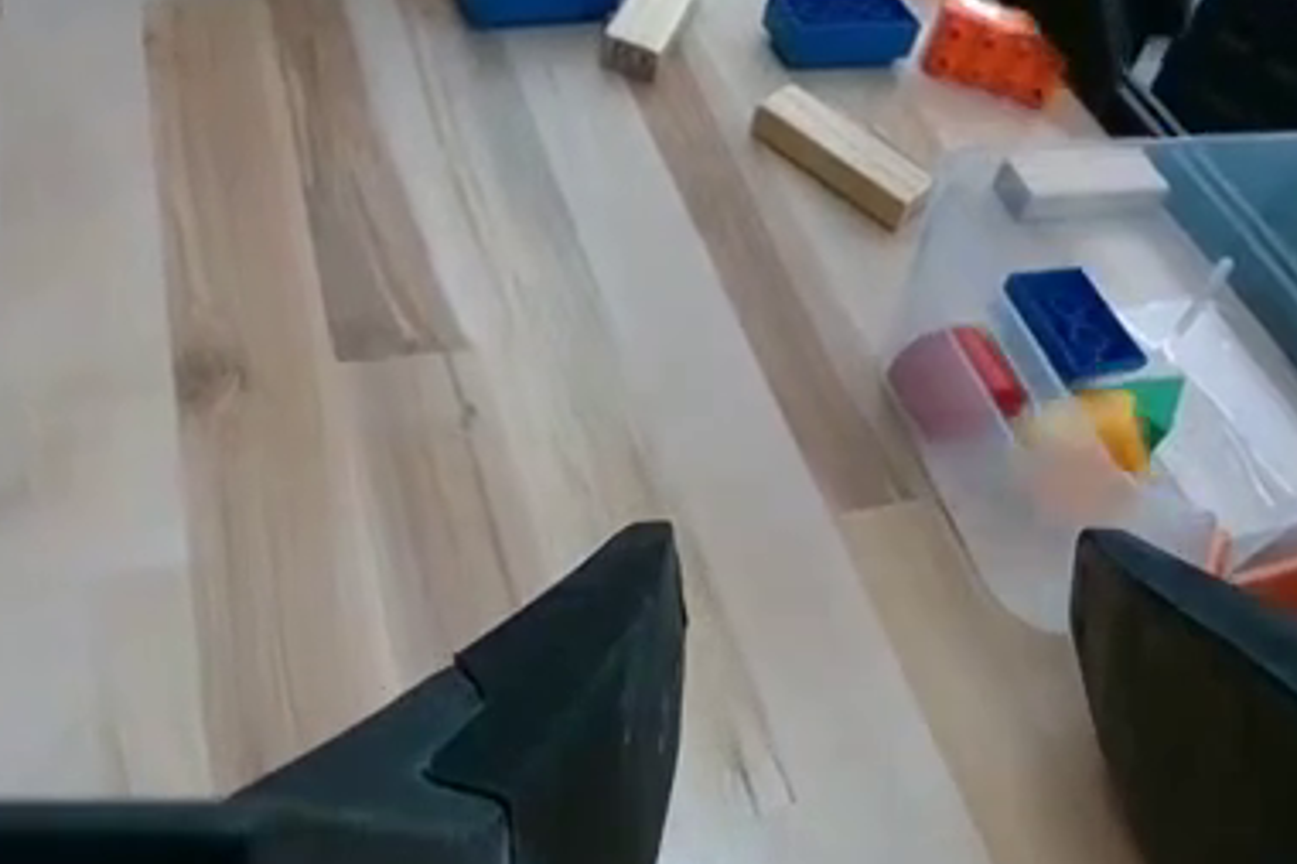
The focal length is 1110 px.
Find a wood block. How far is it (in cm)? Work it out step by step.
Position in the image: (803, 124)
Edge pixels: (765, 102), (915, 204)
Size in pixels = sqrt((915 - 765)^2 + (204 - 102)^2) = 181 px
Real size: about 7.4 cm
Depth = focal length * real size / size in pixels = 1110 * 7.4 / 181 = 45.4 cm
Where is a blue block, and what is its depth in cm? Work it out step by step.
Position in the image: (841, 29)
Edge pixels: (766, 27), (919, 27)
Size in pixels = 919 - 766 = 153 px
Real size: about 7.0 cm
Depth = focal length * real size / size in pixels = 1110 * 7.0 / 153 = 50.8 cm
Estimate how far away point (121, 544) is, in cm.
27.8
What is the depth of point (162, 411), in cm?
30.6
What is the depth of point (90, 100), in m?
0.375
